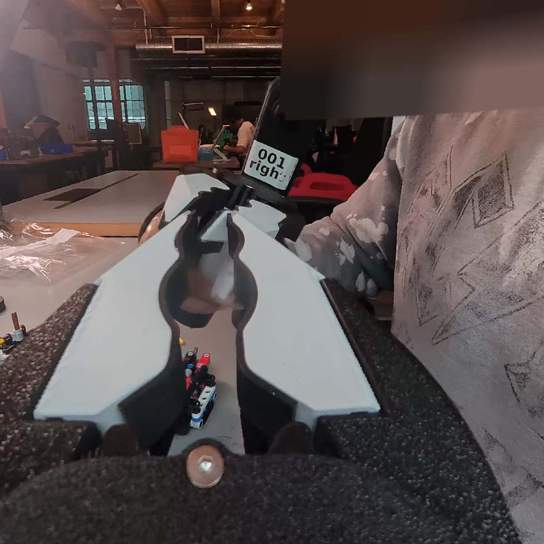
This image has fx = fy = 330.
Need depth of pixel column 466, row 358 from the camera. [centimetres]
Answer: Estimated at 23.6 cm.
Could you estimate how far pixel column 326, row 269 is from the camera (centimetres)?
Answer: Estimated at 44.2 cm.
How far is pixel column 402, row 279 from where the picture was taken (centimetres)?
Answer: I'd estimate 33.9 cm.
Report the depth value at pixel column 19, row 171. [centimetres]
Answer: Around 272.6 cm.
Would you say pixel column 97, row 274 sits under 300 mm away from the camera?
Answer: no
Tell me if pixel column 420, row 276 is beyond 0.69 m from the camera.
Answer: no
